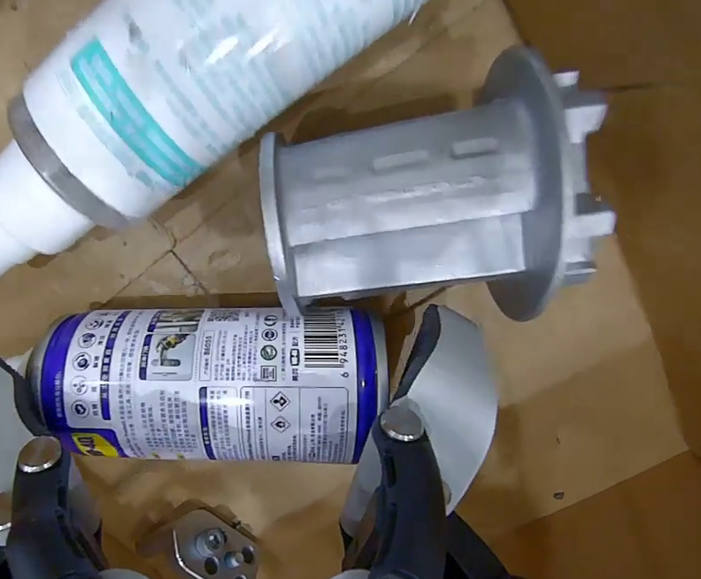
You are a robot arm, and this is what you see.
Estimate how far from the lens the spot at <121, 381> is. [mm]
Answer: 107 mm from the camera.
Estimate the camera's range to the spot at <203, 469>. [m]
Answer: It's about 0.156 m away.
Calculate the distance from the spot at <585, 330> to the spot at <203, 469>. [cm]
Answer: Looks like 14.6 cm.
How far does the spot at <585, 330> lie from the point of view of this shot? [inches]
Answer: About 6.2 in from the camera.
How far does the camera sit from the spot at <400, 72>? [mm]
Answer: I'd say 122 mm.
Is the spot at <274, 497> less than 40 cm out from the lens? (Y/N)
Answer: Y.
